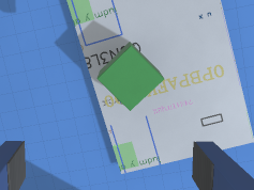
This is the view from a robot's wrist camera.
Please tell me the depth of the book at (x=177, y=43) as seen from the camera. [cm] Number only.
26.9
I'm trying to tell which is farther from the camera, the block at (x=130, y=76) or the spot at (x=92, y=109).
spot at (x=92, y=109)
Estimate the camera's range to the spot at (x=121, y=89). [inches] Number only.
9.5
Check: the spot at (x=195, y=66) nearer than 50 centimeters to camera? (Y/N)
Y
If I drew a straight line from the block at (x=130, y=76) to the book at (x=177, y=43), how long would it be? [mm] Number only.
57
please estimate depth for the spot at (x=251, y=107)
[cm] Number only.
29.6
